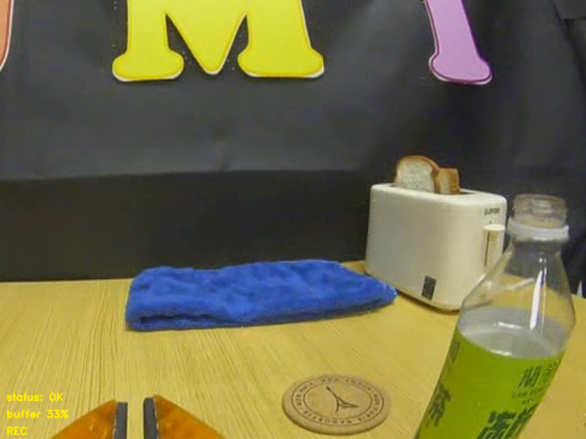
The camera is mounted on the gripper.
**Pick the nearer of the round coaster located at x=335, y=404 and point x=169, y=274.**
The round coaster located at x=335, y=404

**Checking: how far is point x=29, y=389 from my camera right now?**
26.9 cm

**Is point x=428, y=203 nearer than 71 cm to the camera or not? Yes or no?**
Yes

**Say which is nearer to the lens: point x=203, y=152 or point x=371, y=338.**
Point x=371, y=338

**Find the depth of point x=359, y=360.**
38.4 cm

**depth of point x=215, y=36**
58.1 cm

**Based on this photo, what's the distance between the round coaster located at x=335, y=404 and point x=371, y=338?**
13.9 cm

